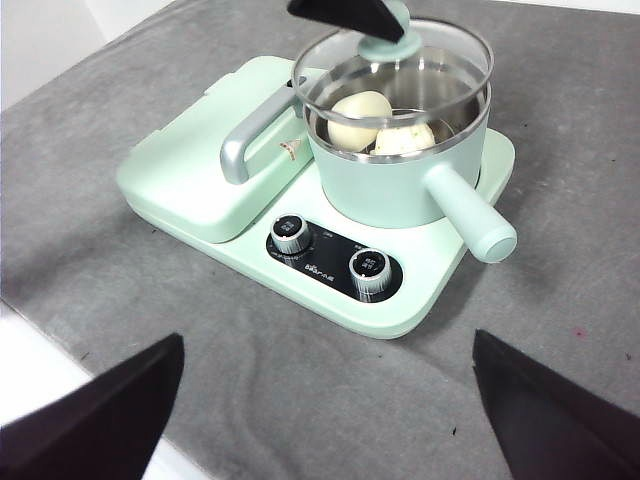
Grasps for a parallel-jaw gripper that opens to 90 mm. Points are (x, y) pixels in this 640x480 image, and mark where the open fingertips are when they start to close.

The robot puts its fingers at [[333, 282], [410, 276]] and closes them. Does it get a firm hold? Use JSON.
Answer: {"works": true}

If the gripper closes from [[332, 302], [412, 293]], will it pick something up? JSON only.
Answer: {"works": false, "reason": "slips"}

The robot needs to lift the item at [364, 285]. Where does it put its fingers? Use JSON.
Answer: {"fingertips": [[338, 280], [404, 270]]}

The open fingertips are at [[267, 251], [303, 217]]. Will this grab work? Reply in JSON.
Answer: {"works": true}

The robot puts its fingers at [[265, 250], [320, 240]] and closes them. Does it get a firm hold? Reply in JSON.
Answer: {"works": false, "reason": "blocked"}

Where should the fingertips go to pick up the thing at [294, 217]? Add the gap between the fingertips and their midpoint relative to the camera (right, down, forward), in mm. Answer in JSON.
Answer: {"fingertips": [[280, 211], [293, 271]], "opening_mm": 74, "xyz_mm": [-38, 1, 409]}

